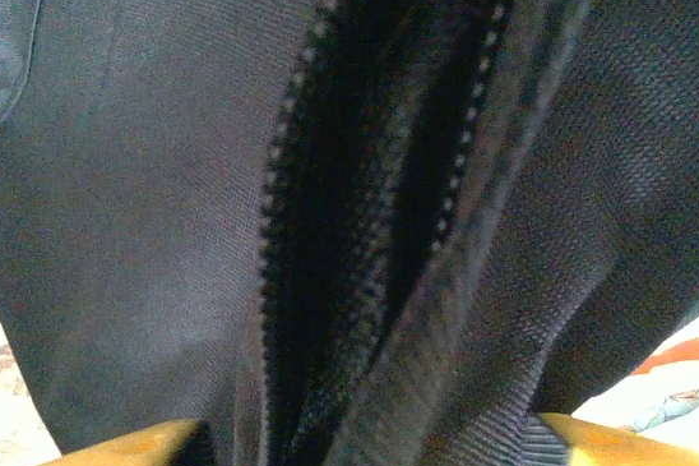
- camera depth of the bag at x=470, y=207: 7 centimetres
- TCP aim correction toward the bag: Right: 1 centimetre, up: 5 centimetres
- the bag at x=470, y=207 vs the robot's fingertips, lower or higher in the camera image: Higher
